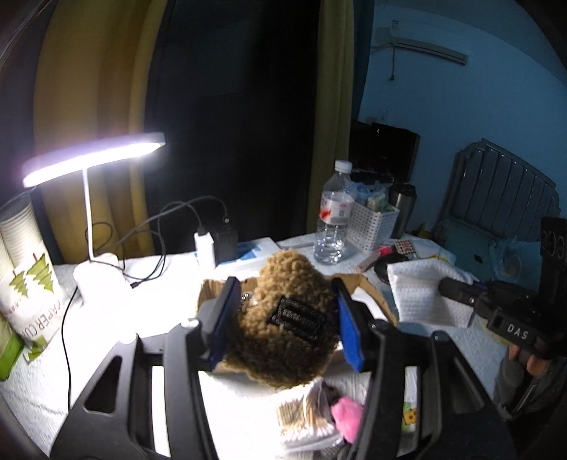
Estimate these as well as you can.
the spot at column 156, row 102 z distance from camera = 514 millimeters.
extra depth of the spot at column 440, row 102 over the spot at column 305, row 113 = 439 millimeters.
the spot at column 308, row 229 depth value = 1149 millimeters.
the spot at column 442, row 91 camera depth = 1302 millimeters.
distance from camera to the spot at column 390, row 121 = 1722 millimeters.
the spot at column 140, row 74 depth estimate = 289 millimeters.
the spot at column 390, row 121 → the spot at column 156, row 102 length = 1984 millimeters.
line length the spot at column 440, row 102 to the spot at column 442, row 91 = 130 millimeters.
